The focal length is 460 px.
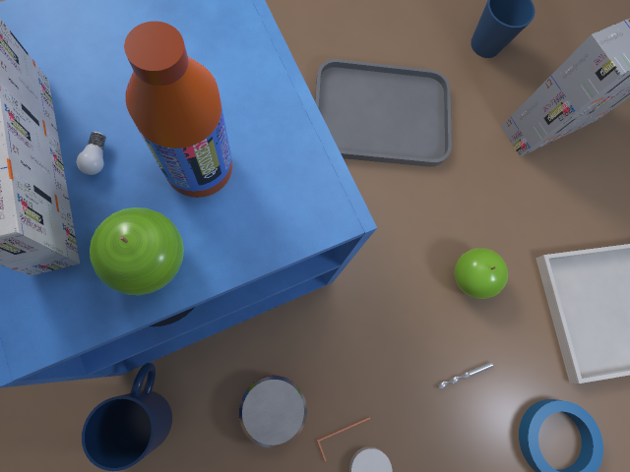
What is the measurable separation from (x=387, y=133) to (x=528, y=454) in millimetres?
496

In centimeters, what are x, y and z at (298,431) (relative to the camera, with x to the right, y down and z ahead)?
(-2.0, 24.2, 56.6)

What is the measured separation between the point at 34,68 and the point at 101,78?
0.050m

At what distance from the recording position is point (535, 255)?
27.34 inches

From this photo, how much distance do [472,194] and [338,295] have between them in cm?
26.7

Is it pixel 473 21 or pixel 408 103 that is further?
pixel 473 21

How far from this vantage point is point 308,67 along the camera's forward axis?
743 millimetres

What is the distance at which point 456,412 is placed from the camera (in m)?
0.623

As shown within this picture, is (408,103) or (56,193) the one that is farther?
(408,103)

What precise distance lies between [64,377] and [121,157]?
203 mm

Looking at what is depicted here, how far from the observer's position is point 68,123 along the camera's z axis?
0.380 metres

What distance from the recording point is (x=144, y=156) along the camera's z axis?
1.241ft

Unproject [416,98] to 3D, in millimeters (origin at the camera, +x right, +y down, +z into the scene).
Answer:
(166, -223, 743)

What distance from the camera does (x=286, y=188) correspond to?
1.257 ft

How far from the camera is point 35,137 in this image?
327 millimetres

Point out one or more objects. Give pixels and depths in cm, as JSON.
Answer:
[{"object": "tray", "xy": [386, 111], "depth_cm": 73.1}, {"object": "can", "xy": [273, 411], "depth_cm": 56.8}, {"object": "mug", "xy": [127, 425], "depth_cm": 57.7}, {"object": "hex key", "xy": [336, 433], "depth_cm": 59.8}]

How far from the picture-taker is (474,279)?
0.615 m

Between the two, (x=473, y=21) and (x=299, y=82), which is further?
(x=473, y=21)
